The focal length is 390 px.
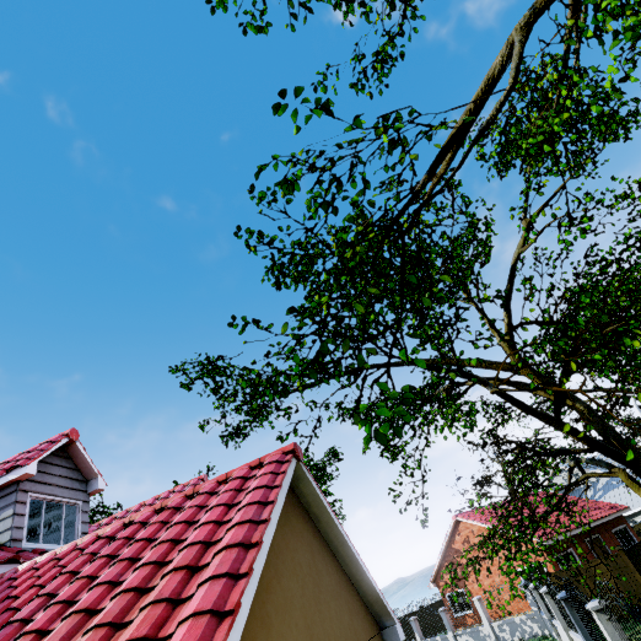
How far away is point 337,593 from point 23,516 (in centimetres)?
686

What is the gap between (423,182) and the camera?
5.78m

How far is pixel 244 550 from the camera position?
3404mm

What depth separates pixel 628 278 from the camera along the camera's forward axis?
8.04m

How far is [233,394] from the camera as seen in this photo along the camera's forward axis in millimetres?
13532

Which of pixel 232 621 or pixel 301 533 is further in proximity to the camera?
pixel 301 533

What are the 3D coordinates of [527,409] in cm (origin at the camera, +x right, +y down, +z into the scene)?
(501, 218, 949)

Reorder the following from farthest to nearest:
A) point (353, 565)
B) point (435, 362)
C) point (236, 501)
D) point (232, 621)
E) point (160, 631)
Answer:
point (435, 362)
point (353, 565)
point (236, 501)
point (160, 631)
point (232, 621)

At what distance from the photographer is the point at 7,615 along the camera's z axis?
435 cm

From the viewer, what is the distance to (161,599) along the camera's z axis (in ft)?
10.2

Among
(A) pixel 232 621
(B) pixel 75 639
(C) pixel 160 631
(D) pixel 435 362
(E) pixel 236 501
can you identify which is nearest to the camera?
(A) pixel 232 621

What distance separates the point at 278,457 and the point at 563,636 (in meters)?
18.1

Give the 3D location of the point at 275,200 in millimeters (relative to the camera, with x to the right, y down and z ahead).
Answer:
(-751, -1980, 6629)

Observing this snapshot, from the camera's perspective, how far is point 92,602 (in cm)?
367

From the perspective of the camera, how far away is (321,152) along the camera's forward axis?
166 inches

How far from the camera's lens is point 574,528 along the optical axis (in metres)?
23.9

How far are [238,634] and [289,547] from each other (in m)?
2.29

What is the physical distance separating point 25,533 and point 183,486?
6839 millimetres

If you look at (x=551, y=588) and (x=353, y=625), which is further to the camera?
(x=551, y=588)

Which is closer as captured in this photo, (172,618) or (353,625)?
(172,618)

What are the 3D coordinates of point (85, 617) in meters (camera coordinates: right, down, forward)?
(-2.18, 2.76, 3.52)

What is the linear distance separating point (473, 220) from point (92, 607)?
9.88 metres

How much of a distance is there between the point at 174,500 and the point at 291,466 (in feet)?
6.39
